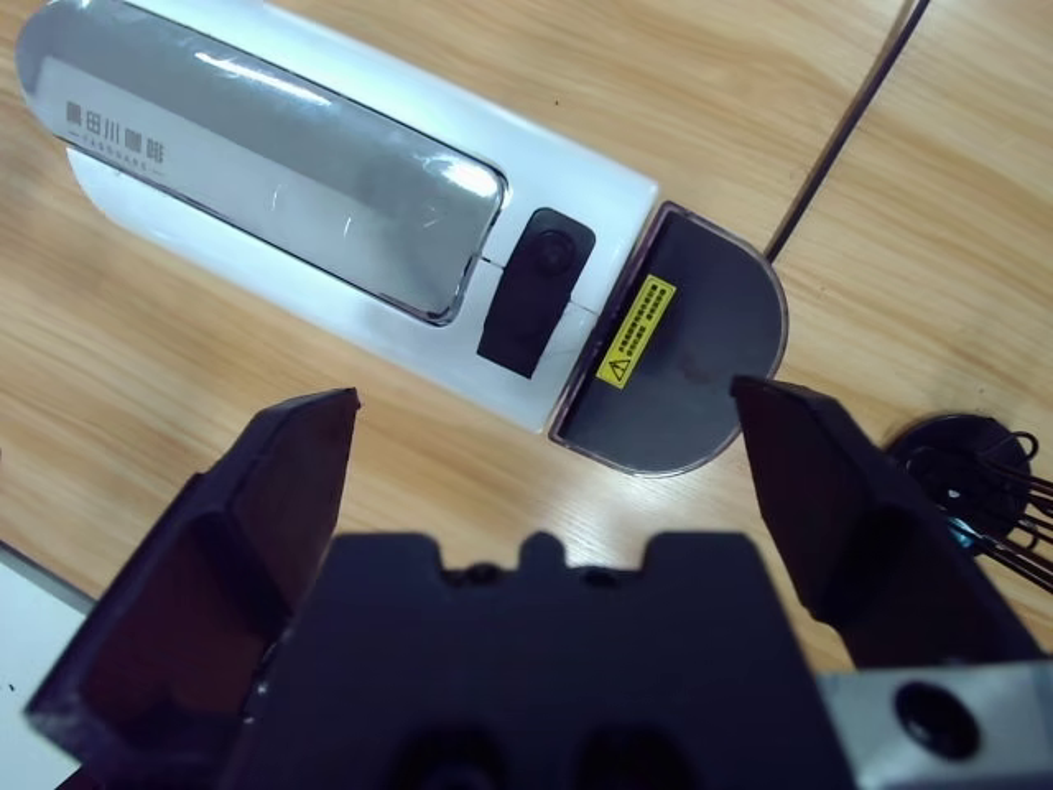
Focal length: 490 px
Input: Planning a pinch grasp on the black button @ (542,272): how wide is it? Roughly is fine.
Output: 0.02 metres
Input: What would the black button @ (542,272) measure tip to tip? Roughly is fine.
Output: 0.05 metres
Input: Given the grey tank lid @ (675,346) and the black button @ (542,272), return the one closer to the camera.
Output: The black button
